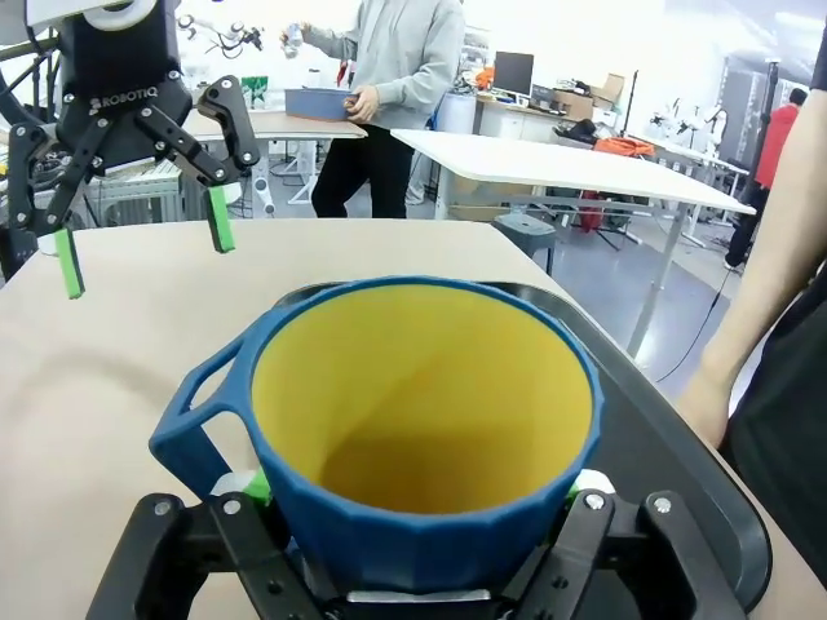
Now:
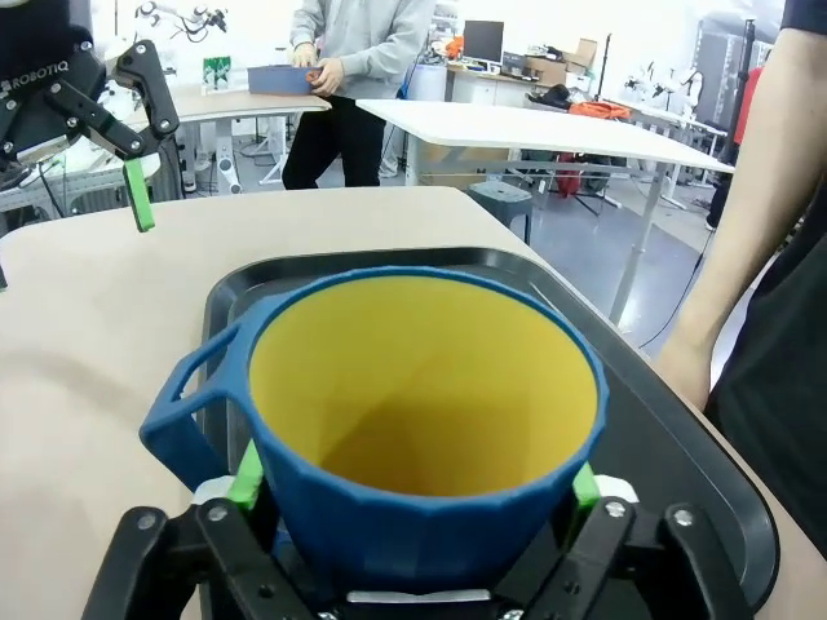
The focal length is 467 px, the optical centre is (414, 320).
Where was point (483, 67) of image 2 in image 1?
[512, 99]
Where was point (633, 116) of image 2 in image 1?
[657, 153]
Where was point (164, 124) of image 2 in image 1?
[247, 156]
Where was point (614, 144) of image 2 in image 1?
[637, 184]
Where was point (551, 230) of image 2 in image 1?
[572, 263]
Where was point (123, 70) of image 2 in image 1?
[209, 101]
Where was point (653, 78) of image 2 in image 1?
[678, 115]
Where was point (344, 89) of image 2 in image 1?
[378, 117]
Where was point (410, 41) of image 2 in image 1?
[442, 72]
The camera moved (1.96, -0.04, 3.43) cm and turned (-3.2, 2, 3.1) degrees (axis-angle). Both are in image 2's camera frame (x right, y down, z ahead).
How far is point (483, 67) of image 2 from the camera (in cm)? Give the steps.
Match in image 1: (512, 99)
Lens distortion: too large to triangulate
Estimated depth ≈ 336.0 cm
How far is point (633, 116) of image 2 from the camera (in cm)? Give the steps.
Match in image 1: (657, 153)
Lens distortion: too large to triangulate
Estimated depth ≈ 384.6 cm
